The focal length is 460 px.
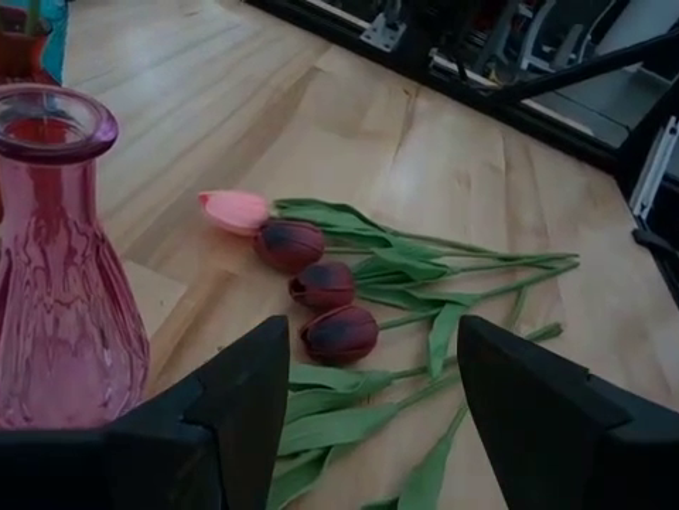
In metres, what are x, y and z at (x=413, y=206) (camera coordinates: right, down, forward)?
(0.071, -0.047, 0.441)

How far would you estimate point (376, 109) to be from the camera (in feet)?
1.882

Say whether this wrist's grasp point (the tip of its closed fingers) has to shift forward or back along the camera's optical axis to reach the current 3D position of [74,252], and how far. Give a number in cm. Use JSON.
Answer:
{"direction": "forward", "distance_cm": 3.4}

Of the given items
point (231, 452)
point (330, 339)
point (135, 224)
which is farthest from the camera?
point (135, 224)

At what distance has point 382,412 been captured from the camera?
0.860ft

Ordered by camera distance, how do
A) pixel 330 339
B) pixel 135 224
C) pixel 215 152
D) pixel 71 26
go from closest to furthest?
pixel 330 339, pixel 135 224, pixel 215 152, pixel 71 26

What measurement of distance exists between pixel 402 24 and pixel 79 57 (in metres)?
0.506

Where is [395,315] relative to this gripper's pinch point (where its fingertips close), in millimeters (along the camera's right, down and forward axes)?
(31, 23, 219)

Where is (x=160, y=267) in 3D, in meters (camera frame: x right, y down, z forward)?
(-0.112, 0.007, 0.284)

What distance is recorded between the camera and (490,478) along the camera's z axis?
0.260m

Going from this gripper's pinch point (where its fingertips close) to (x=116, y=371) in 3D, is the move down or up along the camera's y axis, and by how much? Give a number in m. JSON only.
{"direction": "down", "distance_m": 0.027}

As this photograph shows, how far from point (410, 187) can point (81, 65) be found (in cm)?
32.9

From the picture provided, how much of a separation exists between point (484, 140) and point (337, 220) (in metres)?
0.349

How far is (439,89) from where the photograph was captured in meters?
0.704

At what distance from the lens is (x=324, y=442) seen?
0.759ft

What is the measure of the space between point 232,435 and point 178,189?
30.5cm

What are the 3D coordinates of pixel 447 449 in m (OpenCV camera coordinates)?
(0.062, 0.112, 0.262)

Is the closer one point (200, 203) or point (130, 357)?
point (130, 357)

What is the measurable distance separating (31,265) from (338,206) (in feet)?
0.877

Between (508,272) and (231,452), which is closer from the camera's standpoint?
(231,452)

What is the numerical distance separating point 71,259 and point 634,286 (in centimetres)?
52.6

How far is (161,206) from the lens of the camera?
0.322 meters

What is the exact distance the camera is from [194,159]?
1.222 ft

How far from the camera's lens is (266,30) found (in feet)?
2.102

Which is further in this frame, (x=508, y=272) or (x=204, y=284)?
(x=508, y=272)

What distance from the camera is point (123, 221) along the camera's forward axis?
0.299 metres

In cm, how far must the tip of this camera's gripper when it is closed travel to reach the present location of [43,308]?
11.3
